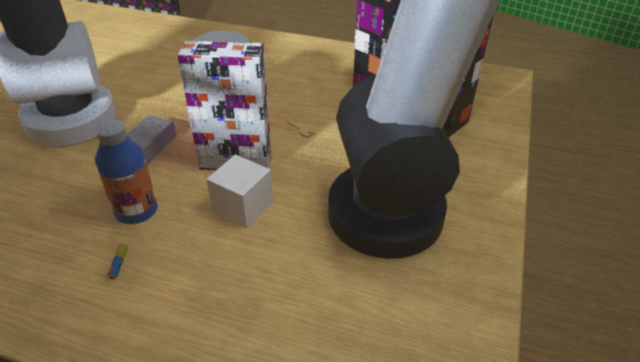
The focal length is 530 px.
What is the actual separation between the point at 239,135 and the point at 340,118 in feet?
0.48

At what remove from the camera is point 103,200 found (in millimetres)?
669

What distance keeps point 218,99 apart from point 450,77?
0.934 ft

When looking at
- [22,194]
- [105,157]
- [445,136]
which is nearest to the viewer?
[445,136]

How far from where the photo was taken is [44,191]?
26.81 inches

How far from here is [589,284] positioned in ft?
5.71

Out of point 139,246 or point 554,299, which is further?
point 554,299

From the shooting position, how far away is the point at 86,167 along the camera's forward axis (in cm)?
71.8

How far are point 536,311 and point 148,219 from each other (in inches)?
55.03

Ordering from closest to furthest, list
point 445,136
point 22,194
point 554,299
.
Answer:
1. point 445,136
2. point 22,194
3. point 554,299

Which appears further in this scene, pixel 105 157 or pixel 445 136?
pixel 105 157

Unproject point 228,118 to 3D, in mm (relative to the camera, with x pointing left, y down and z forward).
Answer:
(113, -77, 654)

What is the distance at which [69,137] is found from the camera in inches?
29.16

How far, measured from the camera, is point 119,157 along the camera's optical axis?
1.903 ft

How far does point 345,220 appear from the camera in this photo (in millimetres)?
596

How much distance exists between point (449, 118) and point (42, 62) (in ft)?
1.79

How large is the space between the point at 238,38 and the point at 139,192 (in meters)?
0.25

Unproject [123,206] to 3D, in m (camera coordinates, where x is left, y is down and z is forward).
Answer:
(0.229, 0.029, 0.618)

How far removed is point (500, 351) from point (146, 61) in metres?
0.74

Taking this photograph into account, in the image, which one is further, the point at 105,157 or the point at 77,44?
the point at 77,44

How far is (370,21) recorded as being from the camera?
2.507 feet

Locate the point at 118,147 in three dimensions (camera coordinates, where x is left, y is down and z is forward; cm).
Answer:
(21.9, -3.7, 57.8)

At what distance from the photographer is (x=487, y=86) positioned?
0.88 metres
